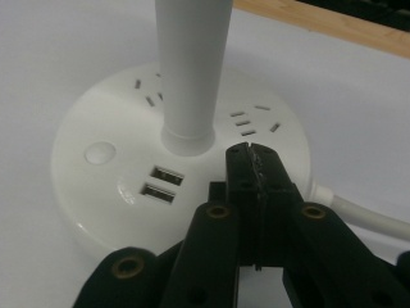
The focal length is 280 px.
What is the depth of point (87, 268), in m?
0.12
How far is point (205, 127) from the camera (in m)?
0.12
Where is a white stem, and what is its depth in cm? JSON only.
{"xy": [190, 71], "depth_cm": 9.0}
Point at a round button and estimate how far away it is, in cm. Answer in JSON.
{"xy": [100, 153], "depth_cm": 11.7}
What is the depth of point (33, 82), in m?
0.18
